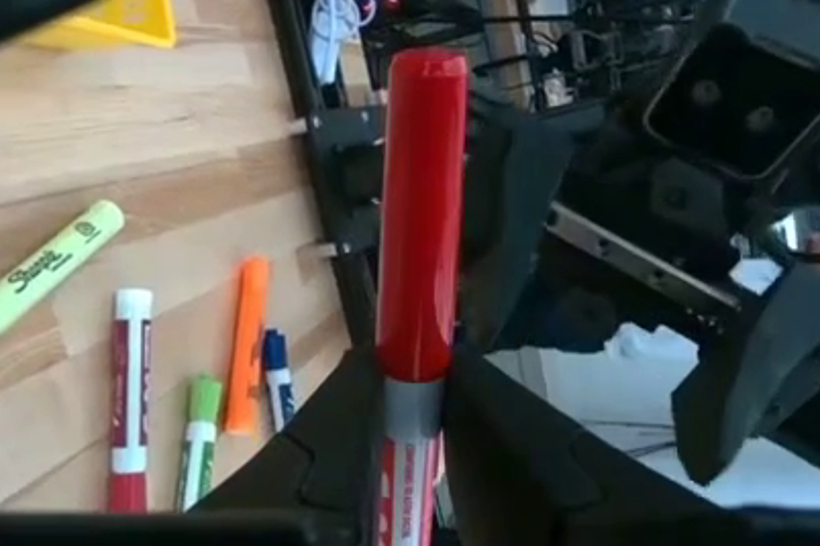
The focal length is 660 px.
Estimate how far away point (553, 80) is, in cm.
185.7
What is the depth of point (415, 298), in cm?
9.5
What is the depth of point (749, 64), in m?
0.194
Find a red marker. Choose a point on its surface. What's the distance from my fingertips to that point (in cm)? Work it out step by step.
Where the fingertips would meet: at (416, 382), depth ≈ 11.0 cm
Red marker: at (429, 70), depth ≈ 8.5 cm
Forward = object depth − fingertip depth = 8.5 − 11.0 = -2.5 cm
Right of the fingertips ≈ -0.1 cm
Down from the fingertips ≈ -4.4 cm
Total distance = √(forward² + right² + down²) = √((-2.5)² + (-0.1)² + (-4.4)²) = 5.1 cm
